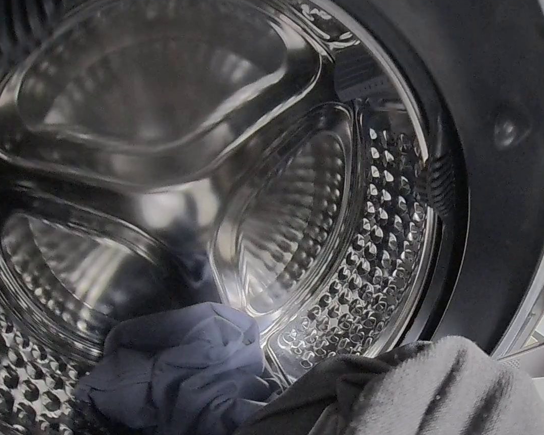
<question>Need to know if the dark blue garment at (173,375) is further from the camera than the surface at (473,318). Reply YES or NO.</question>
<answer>YES</answer>
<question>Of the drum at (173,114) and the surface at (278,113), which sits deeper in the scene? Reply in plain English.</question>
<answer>In terms of distance to the camera, between the drum at (173,114) and the surface at (278,113) the larger belongs to the surface at (278,113).</answer>
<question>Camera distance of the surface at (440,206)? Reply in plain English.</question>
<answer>The range from the camera to the surface at (440,206) is 12.1 cm.</answer>
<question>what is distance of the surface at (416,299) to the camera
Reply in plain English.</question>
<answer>The surface at (416,299) is at a depth of 17.8 cm.</answer>
